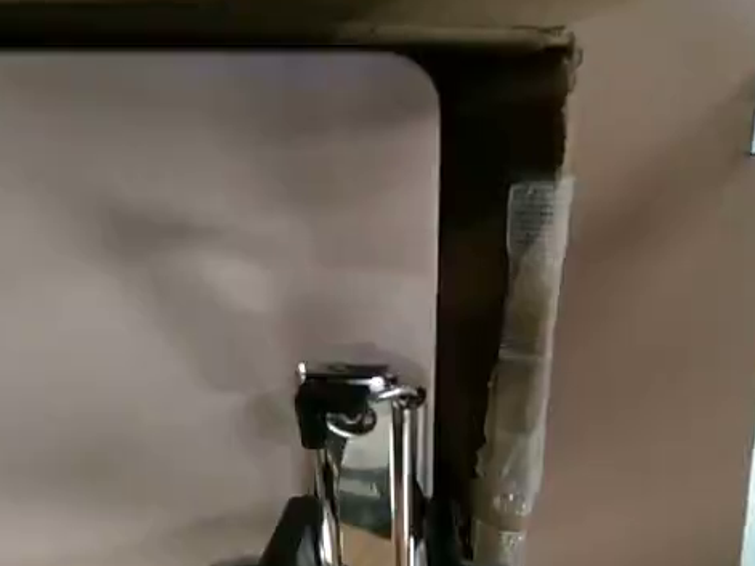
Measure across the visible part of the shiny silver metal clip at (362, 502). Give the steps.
True size ≈ 2.6 cm
Edges: (322, 507), (429, 496)
Size in pixels = √((429 - 322)² + (507 - 496)²) = 108 px
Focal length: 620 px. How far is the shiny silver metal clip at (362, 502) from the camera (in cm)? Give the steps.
Depth = focal length × true size / size in pixels = 620 × 2.6 / 108 = 14.9 cm
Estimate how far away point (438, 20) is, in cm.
32.6
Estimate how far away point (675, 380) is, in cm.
47.4
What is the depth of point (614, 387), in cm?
45.9
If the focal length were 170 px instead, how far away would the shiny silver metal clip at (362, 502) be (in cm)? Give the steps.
Depth = focal length × true size / size in pixels = 170 × 2.6 / 108 = 4.1 cm
